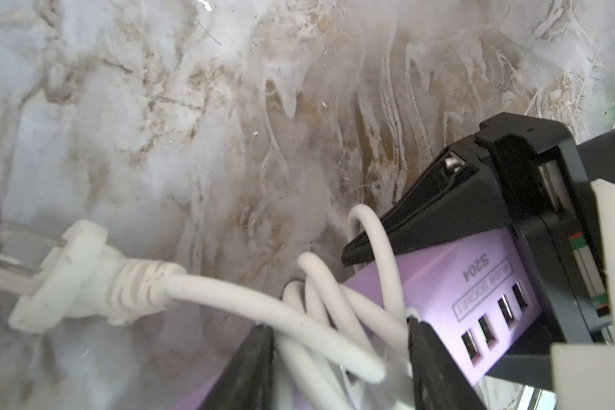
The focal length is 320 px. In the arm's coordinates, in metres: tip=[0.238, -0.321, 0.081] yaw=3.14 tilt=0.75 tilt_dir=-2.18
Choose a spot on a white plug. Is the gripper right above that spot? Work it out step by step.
White plug: pixel (72, 282)
Where the gripper would land: (344, 341)
Error right in the picture ≈ -0.074 m
Error up in the picture ≈ 0.015 m
Picture right, in the arm's axes = (cos(yaw), sin(yaw)) = (cos(3.14), sin(3.14)) = (-1.000, 0.002)
Picture up, in the arm's axes = (-sin(yaw), cos(yaw)) = (-0.002, -1.000)
Move = error right · picture right + error up · picture up = -0.074 · (-1.000, 0.002) + 0.015 · (-0.002, -1.000) = (0.074, -0.015) m
Goal = tip + move = (0.238, -0.321) + (0.074, -0.015) = (0.312, -0.336) m
Length of the move = √(0.074² + (-0.015)²) = 0.076 m
Lined up (within 0.02 m)? 0.076 ≥ 0.02, so no
